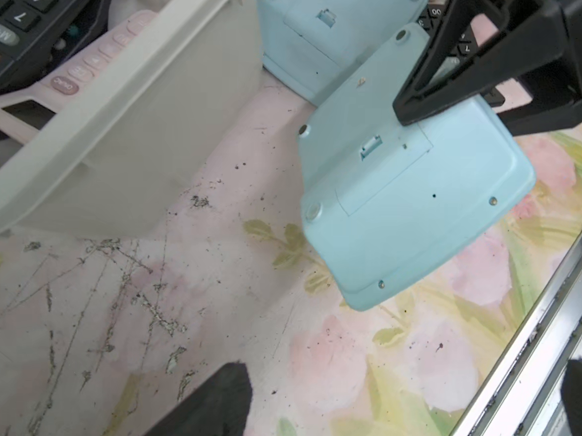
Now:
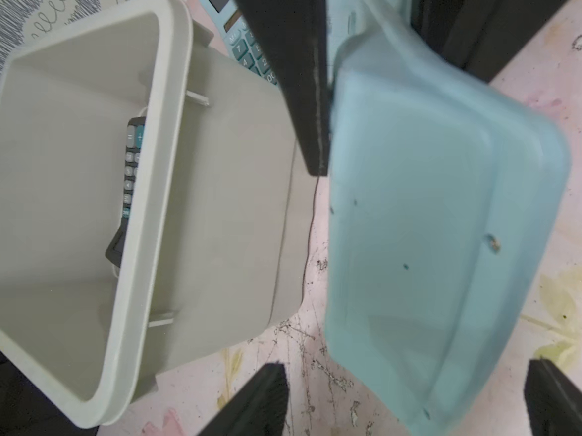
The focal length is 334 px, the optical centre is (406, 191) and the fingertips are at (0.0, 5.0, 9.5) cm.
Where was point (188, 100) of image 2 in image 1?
out of view
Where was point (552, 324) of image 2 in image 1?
[395, 314]
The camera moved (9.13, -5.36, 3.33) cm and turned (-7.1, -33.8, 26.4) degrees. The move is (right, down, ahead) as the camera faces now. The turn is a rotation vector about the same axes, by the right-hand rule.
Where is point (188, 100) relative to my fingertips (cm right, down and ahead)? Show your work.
Same point in image 1: out of view, so can't triangulate
Estimated depth ≈ 17.8 cm
Right of the camera ≈ -11.6 cm
Down from the camera ≈ -4.6 cm
From the fingertips = (right, down, depth) − fingertips = (-11.6, -4.6, 17.8) − (0.0, 5.0, 9.5) = (-11.6, -9.6, 8.3) cm
Would closing now pinch that exact spot? no
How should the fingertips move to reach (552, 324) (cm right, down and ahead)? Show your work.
Same point in image 1: (395, 314)
Lens distortion: small
With the camera's turn undone = (395, 314) rotated by (7.1, 33.8, -26.4) degrees = (665, 230)
Disparity in x = 665 − 552 = 113 px
Pixels from centre = 665 − 406 = 259 px
Depth = (focal length × move right − pixels from centre × move ahead) / disparity = (334 × 9.13 − 259 × 3.33) / 113 = (3049.42 − 862.47) / 113 = 2186.95 / 113 = 19.4 cm
Right of the camera ≈ 8.5 cm
Down from the camera ≈ 7.2 cm
From the fingertips = (right, down, depth) − fingertips = (8.5, 7.2, 19.4) − (0.0, 5.0, 9.5) = (8.5, 2.2, 9.9) cm
Would closing now pinch that exact spot? no
